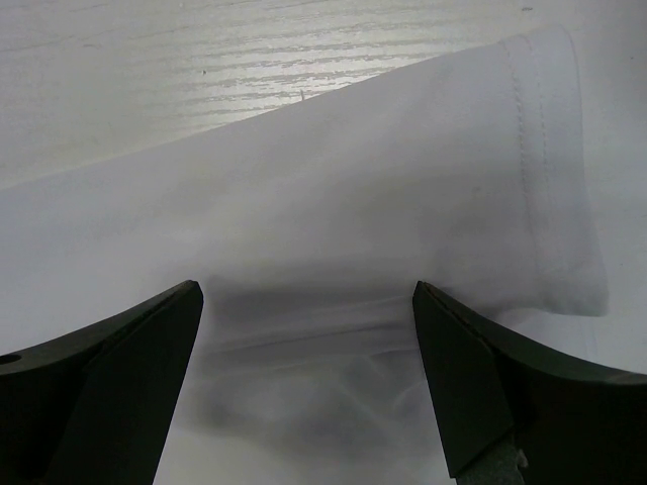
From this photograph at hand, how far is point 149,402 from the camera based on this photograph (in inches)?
4.17

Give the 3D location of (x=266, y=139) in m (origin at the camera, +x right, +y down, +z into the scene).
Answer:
(-0.022, -0.041, 0.149)

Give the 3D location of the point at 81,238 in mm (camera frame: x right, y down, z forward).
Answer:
(-103, -4, 166)

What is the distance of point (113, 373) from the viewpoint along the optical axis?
88mm

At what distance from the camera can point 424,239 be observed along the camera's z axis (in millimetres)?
151

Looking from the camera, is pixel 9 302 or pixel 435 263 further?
pixel 9 302

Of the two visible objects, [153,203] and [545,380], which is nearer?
[545,380]

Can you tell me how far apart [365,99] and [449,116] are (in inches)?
1.20

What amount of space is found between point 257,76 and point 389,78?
0.048 m

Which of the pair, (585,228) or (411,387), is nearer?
(585,228)

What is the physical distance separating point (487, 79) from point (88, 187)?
0.522 feet

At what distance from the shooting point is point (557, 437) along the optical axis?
6.1 cm

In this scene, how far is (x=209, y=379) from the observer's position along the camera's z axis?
175 mm

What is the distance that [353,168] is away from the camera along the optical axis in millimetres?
148

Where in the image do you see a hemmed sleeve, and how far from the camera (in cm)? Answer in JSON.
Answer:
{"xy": [552, 173], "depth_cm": 14.1}

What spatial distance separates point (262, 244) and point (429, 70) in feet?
0.292

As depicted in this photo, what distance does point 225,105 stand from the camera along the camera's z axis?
0.485 ft

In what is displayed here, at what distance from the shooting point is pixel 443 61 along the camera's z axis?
13.7cm
